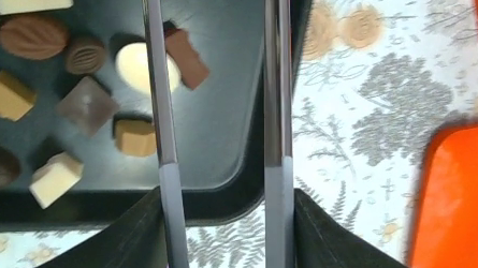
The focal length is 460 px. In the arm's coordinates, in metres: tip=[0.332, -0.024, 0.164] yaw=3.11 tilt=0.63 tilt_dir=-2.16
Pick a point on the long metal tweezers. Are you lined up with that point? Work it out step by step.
Long metal tweezers: pixel (169, 173)
Going straight down, the gripper lands at: (147, 93)
Error right in the picture: about -0.022 m, after correcting for the viewing angle (in raw pixels, the point is right of the landing spot)
Error up in the picture: about 0.017 m, after correcting for the viewing angle (in raw pixels, the point is below the landing spot)
Picture right, in the arm's axes = (cos(yaw), sin(yaw)) = (cos(3.11), sin(3.11)) = (-1.000, 0.032)
Picture up, in the arm's axes = (-sin(yaw), cos(yaw)) = (-0.032, -1.000)
Move = error right * picture right + error up * picture up = -0.022 * (-1.000, 0.032) + 0.017 * (-0.032, -1.000) = (0.021, -0.018) m
New position = tip + move = (0.332, -0.024) + (0.021, -0.018) = (0.353, -0.042) m
Length of the move = sqrt(0.021^2 + (-0.018)^2) = 0.028 m
Lined up (within 0.02 m)? 0.028 >= 0.02, so no
